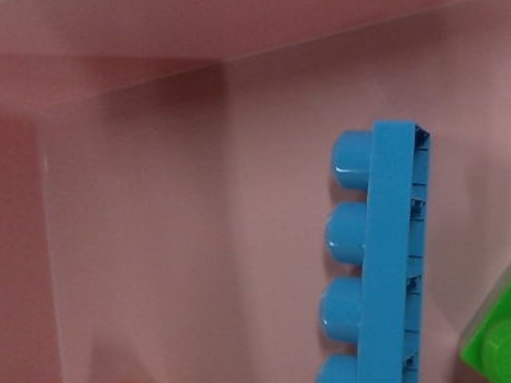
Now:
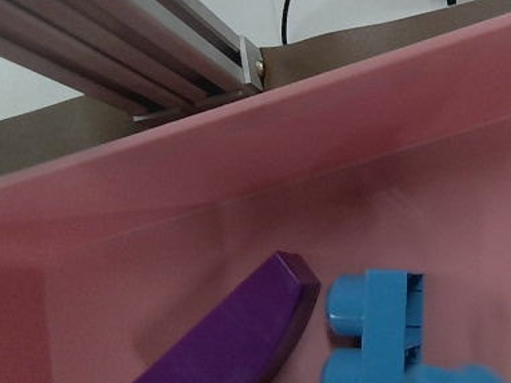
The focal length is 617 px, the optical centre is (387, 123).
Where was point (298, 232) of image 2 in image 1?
[303, 93]
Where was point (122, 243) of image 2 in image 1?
[119, 98]
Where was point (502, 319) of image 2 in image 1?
[507, 184]
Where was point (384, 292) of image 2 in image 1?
[394, 144]
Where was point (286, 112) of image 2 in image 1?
out of view
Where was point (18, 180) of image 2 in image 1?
out of view
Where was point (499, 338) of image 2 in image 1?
[503, 202]
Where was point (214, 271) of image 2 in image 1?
[215, 129]
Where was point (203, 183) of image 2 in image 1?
[209, 30]
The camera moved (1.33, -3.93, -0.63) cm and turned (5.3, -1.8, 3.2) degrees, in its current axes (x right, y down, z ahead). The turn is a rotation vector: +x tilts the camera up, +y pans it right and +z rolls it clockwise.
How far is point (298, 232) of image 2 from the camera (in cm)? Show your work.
In image 1: (303, 93)
Lens distortion: small
With the camera's turn undone = (303, 93) rotated by (-5.3, 1.8, -3.2) degrees = (323, 154)
Disparity in y = 154 - 232 = -78 px
Pixels from centre = 154 - 123 = 31 px
Depth = (focal length * move down - pixels from centre * move ahead) / disparity = (617 * (-3.93) - 31 * (-0.63)) / (-78) = (-2424.81 - (-19.53)) / (-78) = -2405.28 / (-78) = 30.8 cm
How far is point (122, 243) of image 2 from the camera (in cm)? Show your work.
In image 1: (119, 98)
Lens distortion: small
With the camera's turn undone = (119, 98) rotated by (-5.3, 1.8, -3.2) degrees = (142, 169)
Disparity in y = 169 - 243 = -74 px
Pixels from centre = 169 - 123 = 46 px
Depth = (focal length * move down - pixels from centre * move ahead) / disparity = (617 * (-3.93) - 46 * (-0.63)) / (-74) = (-2424.81 - (-28.98)) / (-74) = -2395.83 / (-74) = 32.4 cm
